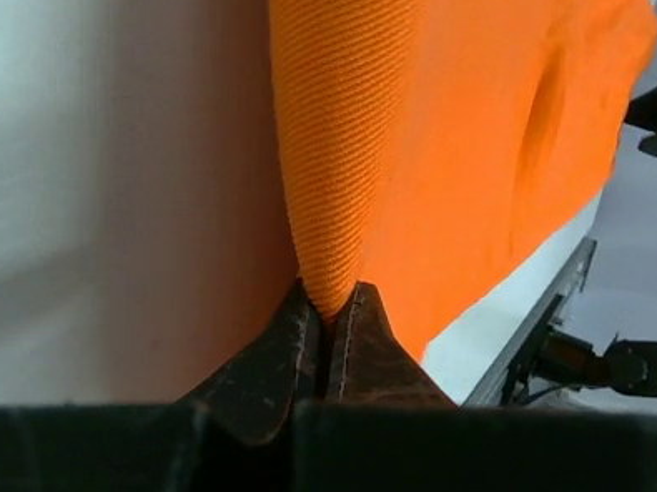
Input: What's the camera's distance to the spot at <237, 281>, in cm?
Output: approx. 19.0 cm
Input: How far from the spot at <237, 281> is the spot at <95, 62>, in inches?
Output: approx. 3.2 in
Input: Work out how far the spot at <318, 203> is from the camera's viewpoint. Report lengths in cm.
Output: approx. 12.1 cm
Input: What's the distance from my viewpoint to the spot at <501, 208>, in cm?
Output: approx. 36.0 cm
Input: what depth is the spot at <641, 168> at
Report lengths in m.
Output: approx. 0.915 m
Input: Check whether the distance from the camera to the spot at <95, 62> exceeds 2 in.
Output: yes
